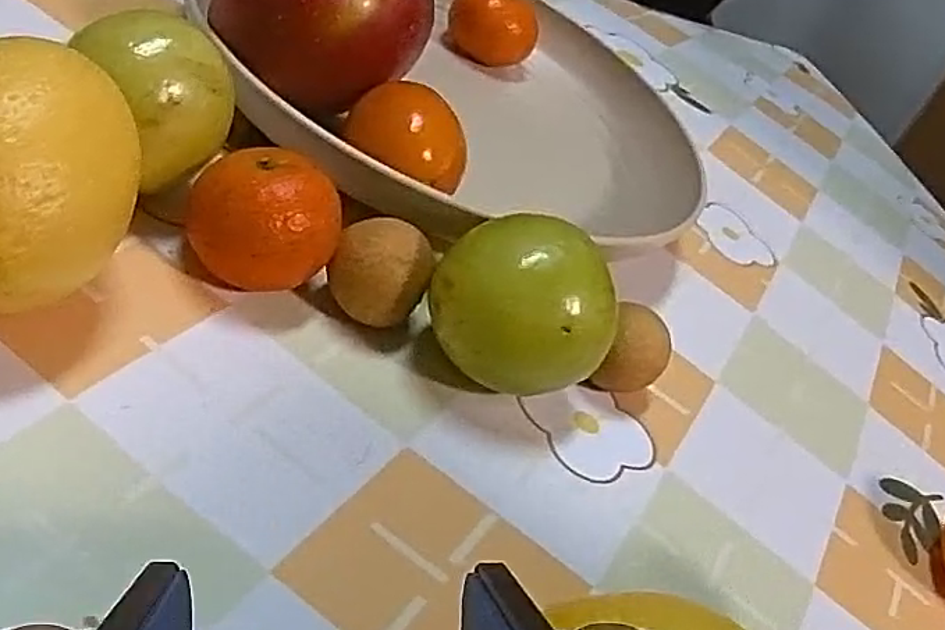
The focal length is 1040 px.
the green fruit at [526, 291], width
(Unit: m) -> 0.045 metres or so.
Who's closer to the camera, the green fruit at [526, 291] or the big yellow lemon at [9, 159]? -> The big yellow lemon is closest.
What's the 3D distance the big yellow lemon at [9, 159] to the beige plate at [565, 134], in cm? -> Somewhere around 25.4 centimetres.
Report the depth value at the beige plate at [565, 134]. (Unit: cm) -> It's 38.5 centimetres away.
